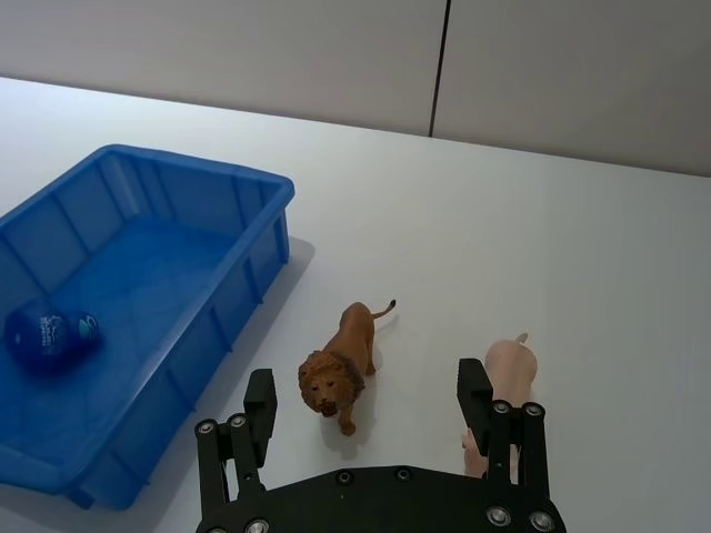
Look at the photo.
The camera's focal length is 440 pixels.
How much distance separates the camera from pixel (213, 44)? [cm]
roughly 52.4 cm
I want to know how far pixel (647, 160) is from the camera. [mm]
roughly 472 mm
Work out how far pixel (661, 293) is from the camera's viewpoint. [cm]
roughly 33.9 cm
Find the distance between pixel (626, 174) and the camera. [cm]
roughly 45.5 cm
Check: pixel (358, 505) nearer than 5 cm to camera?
nope
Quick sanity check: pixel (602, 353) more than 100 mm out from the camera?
yep
